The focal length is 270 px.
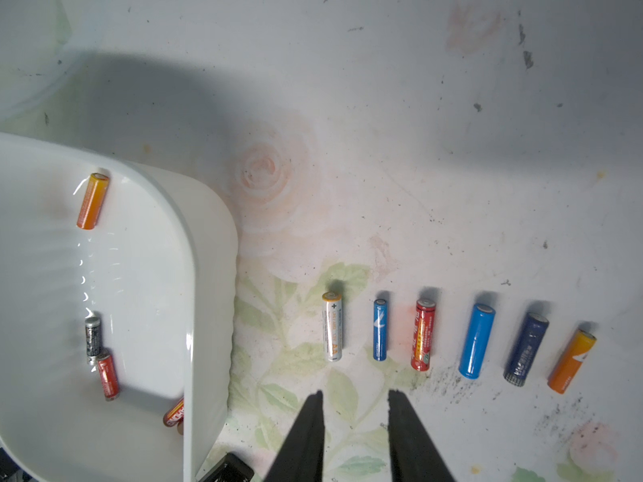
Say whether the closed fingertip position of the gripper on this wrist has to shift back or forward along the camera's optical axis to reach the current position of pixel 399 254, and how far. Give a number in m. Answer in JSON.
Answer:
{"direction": "forward", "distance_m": 0.092}

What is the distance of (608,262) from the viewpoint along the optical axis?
15.3 centimetres

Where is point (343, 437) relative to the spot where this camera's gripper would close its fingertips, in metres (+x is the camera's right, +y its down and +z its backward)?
(0.009, 0.106, -0.138)

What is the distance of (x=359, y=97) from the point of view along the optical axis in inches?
6.76

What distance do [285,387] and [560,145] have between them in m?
0.255

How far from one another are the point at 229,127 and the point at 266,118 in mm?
28

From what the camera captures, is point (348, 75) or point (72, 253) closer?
point (348, 75)

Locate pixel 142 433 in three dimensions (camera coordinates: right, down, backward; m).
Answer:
(-0.152, 0.155, -0.245)

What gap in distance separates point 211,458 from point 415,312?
24.6cm

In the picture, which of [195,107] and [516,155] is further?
[195,107]

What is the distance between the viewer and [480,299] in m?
0.178

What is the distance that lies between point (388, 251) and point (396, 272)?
1.6cm

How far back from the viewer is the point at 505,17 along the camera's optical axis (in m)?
0.143

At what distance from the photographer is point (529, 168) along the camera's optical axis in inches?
6.08

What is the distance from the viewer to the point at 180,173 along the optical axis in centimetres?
21.4

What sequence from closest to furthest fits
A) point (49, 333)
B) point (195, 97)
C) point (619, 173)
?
point (619, 173) → point (195, 97) → point (49, 333)

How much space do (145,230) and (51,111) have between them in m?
0.110

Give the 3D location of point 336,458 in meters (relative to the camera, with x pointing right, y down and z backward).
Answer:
(0.015, 0.182, -0.237)

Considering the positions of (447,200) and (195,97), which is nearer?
(447,200)

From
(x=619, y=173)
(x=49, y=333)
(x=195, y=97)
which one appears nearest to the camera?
(x=619, y=173)

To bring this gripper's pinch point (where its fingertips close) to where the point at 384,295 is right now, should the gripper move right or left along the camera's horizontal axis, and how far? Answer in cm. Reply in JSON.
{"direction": "right", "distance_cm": 3.7}

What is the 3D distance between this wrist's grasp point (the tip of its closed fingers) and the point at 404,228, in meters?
0.116

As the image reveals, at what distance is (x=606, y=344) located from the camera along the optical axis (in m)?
0.162

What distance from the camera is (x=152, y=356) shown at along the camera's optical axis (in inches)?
10.16

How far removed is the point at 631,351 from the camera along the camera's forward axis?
0.521 ft

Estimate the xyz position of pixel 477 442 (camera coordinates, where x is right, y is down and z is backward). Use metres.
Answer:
(0.125, 0.150, -0.201)

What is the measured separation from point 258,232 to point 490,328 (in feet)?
0.572
